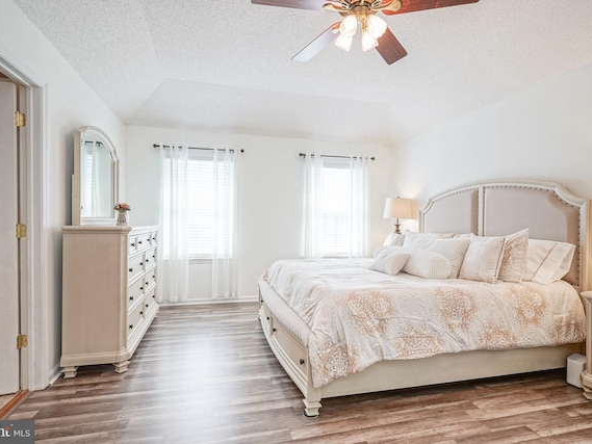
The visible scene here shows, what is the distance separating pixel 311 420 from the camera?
1982mm

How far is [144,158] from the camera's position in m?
4.57

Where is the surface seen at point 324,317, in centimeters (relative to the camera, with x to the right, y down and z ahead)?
(18, 60, 207)

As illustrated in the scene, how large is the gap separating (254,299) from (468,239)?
3.06 m

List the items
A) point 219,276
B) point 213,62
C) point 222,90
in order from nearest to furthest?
point 213,62
point 222,90
point 219,276

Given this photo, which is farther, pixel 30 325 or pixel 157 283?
pixel 157 283

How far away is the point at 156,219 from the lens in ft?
15.0

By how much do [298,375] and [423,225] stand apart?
3.04 meters

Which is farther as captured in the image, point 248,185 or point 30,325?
point 248,185

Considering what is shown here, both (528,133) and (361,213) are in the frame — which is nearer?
(528,133)

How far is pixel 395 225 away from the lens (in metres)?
4.96

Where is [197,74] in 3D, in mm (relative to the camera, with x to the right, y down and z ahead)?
(-1092, -1630, 3621)

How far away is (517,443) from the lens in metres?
1.80

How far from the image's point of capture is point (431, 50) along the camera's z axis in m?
3.06

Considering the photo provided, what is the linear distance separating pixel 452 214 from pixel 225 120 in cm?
320

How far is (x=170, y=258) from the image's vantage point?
14.9 ft

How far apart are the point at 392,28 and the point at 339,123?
201 centimetres

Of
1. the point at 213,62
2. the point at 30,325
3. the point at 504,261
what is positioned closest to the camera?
the point at 30,325

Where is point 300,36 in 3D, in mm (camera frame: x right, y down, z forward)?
(37, -1667, 2955)

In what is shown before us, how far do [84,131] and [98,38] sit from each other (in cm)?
75

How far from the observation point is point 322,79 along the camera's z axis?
372cm

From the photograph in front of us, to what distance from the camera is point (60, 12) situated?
2.26 meters

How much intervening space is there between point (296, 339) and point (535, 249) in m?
2.18
